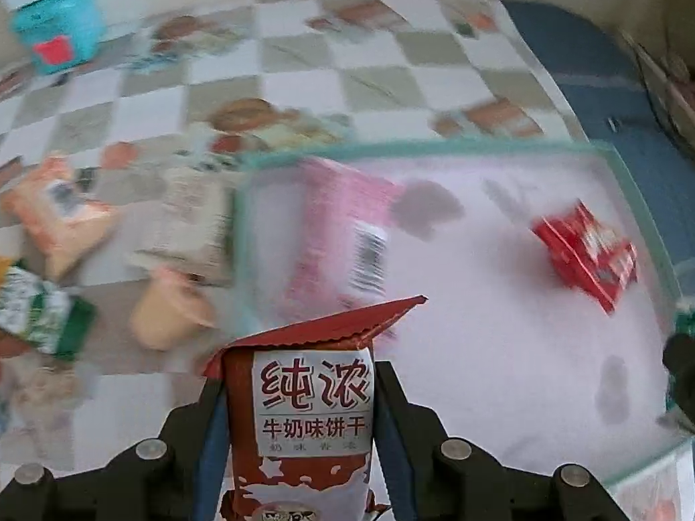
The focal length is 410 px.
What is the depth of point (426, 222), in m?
0.259
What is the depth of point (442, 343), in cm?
22.4
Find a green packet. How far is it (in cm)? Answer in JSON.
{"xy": [30, 307], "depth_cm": 21.9}
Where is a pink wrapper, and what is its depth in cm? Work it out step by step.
Position in the image: (339, 274)
Edges: (304, 237), (387, 247)
Span in pixels = sqrt((387 - 304)**2 + (247 - 237)**2) = 84 px
Actual span ~ 4.4 cm
Distance = focal length * actual span / span in pixels = 410 * 4.4 / 84 = 21.5 cm
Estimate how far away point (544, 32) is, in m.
0.368
